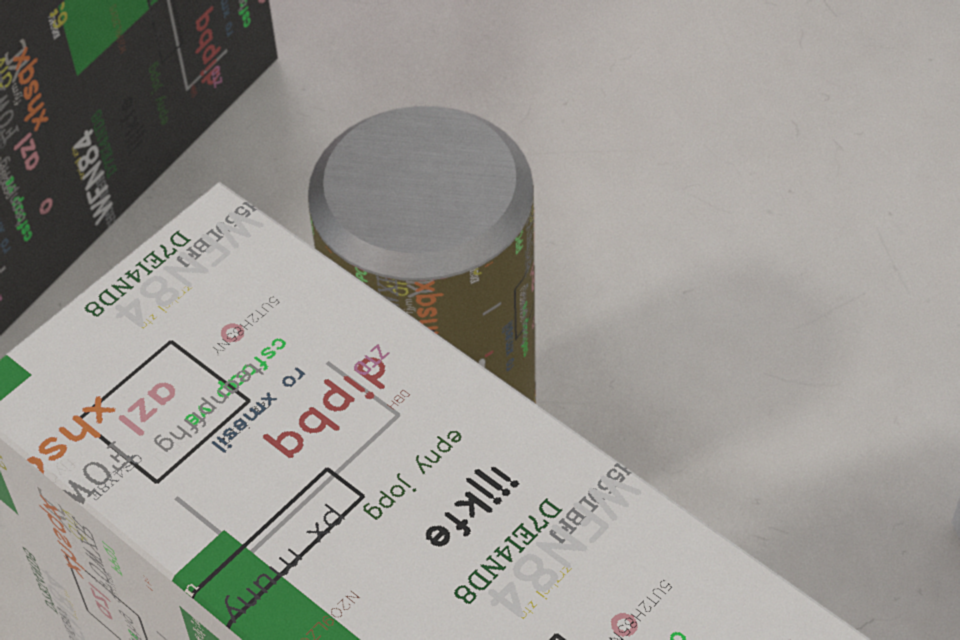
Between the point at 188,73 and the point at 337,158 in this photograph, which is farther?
the point at 188,73

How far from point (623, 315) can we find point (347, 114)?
0.400 ft

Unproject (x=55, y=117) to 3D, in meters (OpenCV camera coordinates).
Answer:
(-0.124, -0.059, 0.578)

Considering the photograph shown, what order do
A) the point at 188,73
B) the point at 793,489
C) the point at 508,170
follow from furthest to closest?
the point at 188,73 > the point at 793,489 > the point at 508,170

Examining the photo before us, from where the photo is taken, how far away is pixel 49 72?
566 millimetres

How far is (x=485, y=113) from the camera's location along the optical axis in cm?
65.5

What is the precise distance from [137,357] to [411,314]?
0.14m

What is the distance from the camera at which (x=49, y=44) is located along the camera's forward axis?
0.56 meters

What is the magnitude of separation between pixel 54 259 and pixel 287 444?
0.31m

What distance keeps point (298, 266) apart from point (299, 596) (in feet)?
0.21

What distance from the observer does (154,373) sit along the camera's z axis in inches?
12.89

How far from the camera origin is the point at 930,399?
582mm

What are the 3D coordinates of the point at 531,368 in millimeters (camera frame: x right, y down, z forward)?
(13, 12, 510)

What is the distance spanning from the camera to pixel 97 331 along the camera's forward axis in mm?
333

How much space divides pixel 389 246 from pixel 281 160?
203 millimetres

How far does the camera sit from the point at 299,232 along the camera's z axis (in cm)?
62.6

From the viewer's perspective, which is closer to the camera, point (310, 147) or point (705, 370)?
point (705, 370)

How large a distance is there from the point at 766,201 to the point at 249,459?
34.2 cm

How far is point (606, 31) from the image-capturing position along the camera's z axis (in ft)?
2.22

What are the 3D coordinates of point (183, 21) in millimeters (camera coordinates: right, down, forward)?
(-91, -92, 612)

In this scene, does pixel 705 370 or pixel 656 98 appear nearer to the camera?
pixel 705 370

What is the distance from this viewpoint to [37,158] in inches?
22.80

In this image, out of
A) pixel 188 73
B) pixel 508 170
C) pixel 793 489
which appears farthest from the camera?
pixel 188 73
